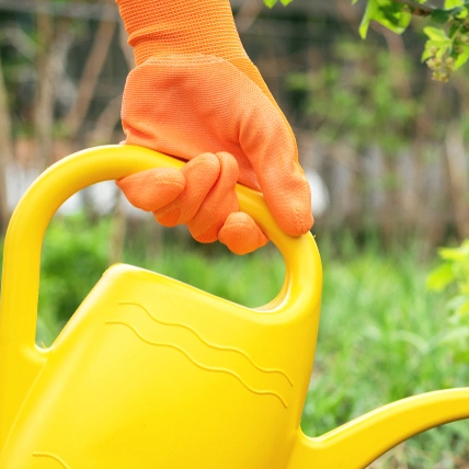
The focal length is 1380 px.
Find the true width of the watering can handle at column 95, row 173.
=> My estimate is 19.1 cm.
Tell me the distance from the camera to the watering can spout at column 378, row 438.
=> Close to 91.9 cm.
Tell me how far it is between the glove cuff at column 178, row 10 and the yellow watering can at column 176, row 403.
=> Straight line: 26.4 cm.
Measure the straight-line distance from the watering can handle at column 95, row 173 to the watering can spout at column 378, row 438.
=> roughly 25.3 cm
